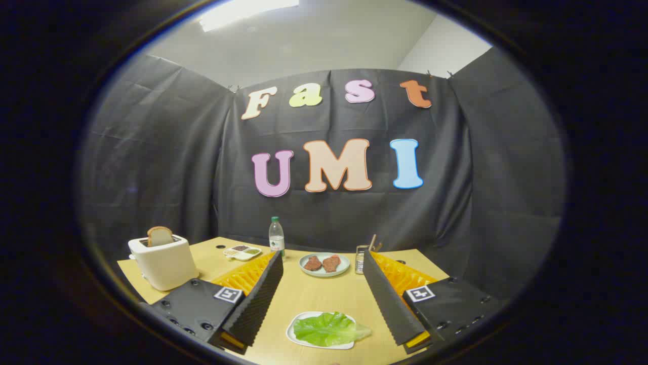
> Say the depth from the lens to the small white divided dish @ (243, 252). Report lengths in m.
0.702 m.
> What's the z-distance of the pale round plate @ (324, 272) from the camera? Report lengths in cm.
52.7 cm.
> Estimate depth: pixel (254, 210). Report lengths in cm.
105.2 cm.
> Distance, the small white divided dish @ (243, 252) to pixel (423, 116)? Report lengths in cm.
139.7 cm.
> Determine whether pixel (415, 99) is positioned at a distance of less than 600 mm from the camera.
No.
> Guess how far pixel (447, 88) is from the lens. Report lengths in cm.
78.4 cm.
